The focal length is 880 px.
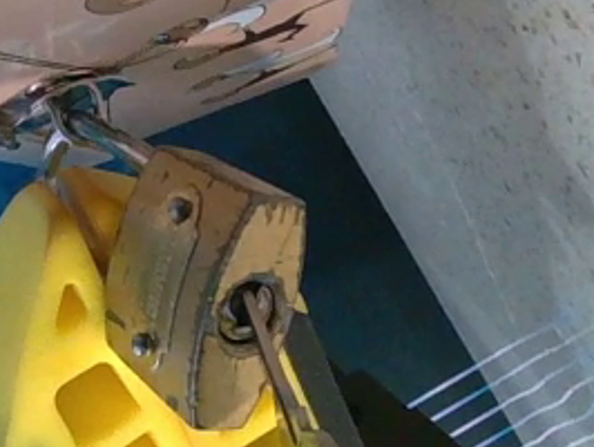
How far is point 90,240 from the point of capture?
12.5 cm

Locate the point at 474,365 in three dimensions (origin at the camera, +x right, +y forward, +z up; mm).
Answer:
(143, 703, -113)

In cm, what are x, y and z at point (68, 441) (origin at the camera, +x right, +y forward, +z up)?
(-3.2, 12.4, -3.0)

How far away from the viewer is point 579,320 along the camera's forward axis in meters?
0.27

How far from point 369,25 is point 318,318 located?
0.42 m

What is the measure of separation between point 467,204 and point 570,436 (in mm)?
145

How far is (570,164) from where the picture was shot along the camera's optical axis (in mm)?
196

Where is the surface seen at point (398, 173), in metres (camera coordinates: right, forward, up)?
(0.056, 0.483, 0.028)

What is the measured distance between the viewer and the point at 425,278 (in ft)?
2.14

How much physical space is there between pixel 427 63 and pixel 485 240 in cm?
9.5

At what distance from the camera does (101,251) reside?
0.409 feet

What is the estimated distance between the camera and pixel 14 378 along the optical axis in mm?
121

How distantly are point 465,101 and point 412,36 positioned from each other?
0.109ft

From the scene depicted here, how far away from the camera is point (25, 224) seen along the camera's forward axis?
0.413ft

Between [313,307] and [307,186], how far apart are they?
9.9 cm

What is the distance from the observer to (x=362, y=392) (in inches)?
7.54

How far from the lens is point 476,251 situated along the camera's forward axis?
1.251ft

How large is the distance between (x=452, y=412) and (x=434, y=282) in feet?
0.45
